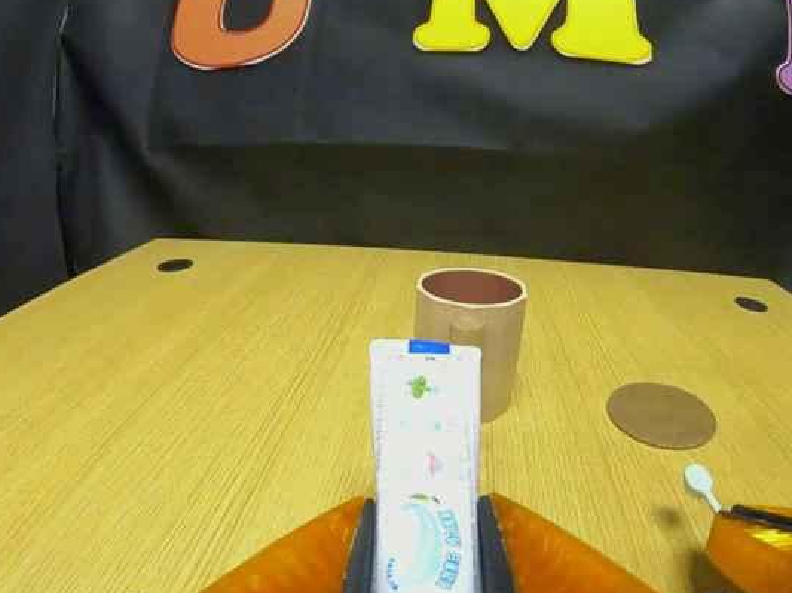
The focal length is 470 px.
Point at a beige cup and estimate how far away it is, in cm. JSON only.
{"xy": [458, 314], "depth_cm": 28.1}
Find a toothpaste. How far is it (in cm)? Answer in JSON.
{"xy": [425, 373], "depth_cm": 14.3}
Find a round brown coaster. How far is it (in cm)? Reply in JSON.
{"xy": [656, 410], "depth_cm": 31.6}
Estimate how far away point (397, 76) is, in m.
0.57
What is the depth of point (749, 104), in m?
0.50
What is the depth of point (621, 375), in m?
0.37
